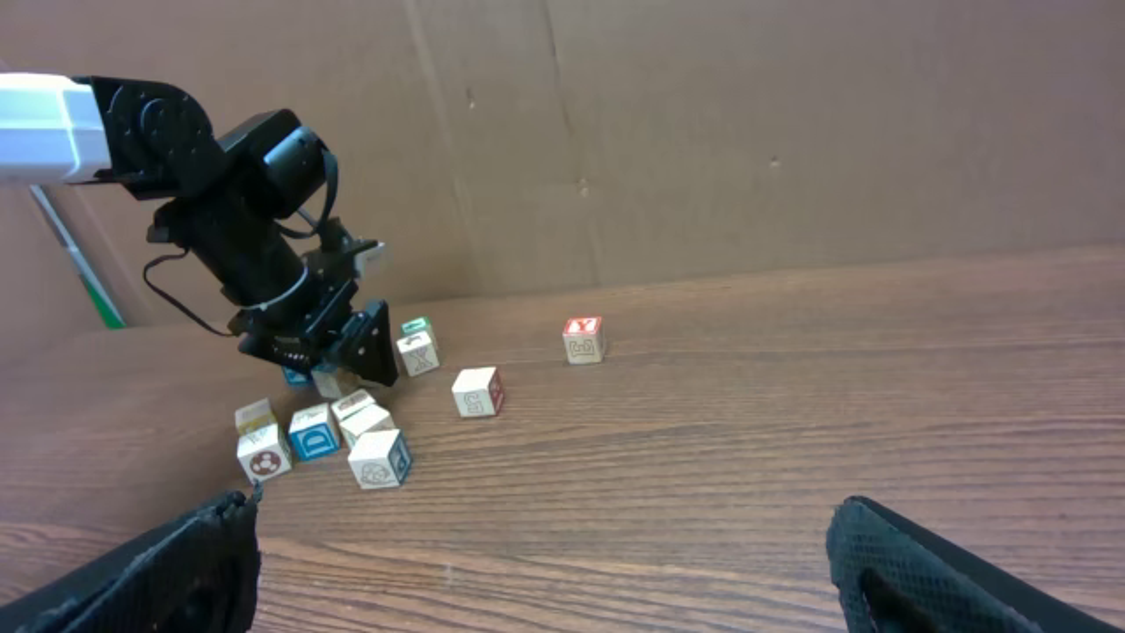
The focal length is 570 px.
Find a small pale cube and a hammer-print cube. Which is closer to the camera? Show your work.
Small pale cube: at (380, 459), depth ≈ 39.4 cm
Hammer-print cube: at (313, 438), depth ≈ 45.2 cm
Comparison: 39.4 < 45.2
Answer: small pale cube
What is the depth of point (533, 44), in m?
0.554
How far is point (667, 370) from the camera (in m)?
0.468
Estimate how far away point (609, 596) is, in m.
0.290
